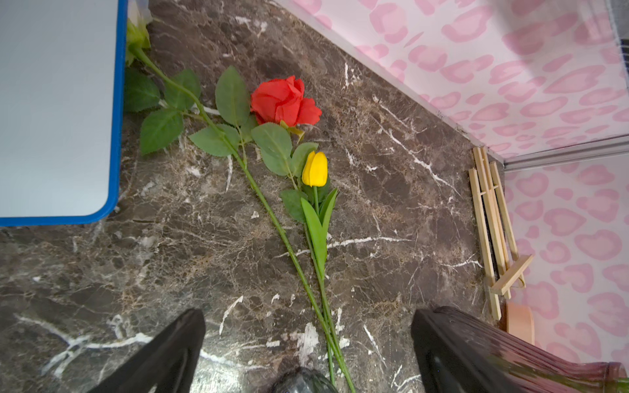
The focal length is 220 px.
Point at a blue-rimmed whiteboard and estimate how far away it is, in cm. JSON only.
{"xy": [62, 40], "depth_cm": 17.4}
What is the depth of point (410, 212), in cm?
43.0
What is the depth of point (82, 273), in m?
0.19
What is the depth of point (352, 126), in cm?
37.3
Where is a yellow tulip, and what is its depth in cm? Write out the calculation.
Location: (315, 169)
Edge pixels: (304, 168), (327, 169)
Size in pixels = sqrt((327 - 304)^2 + (169 - 168)^2) = 23 px
Physical size ≈ 3.1 cm
Depth = focal length * physical size / size in pixels = 220 * 3.1 / 23 = 29.7 cm
